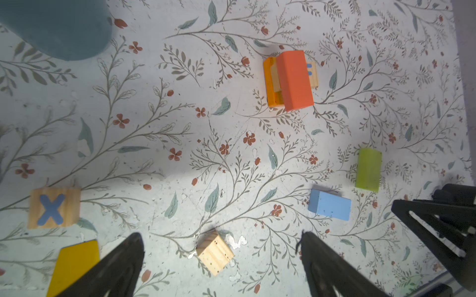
**If a scanner read the photo column by column starting from the right, which would it reach first: the orange block at (291, 64) or the plain natural wood block at (214, 252)?
Options: the orange block | the plain natural wood block**
the orange block

**If you number the objects in this photo along a horizontal line so that the orange block at (291, 64) gets a larger number than the plain natural wood block at (214, 252), do you start counting from the left or right?
Options: right | left**
left

**If rows were numbered upward starting from the bottom edge, which of the plain natural wood block at (214, 252) or the yellow block at (275, 96) would be in a lower-numbered row?
Options: the plain natural wood block | the yellow block**
the plain natural wood block

